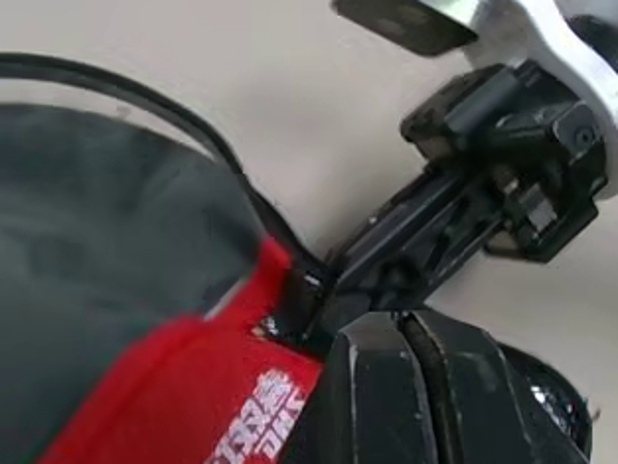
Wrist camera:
The z-distance from the camera to the red panel seen at (151, 449) is twenty centimetres.
The camera is separated from pixel (283, 334) by twenty-five centimetres.
Between pixel (541, 77) and pixel (301, 253), the one lying at greater depth is pixel (301, 253).
Measured point to point, the red panel seen at (151, 449) and pixel (176, 314) are five centimetres apart.
The distance between the camera and pixel (478, 42) comes out to twenty-four centimetres.
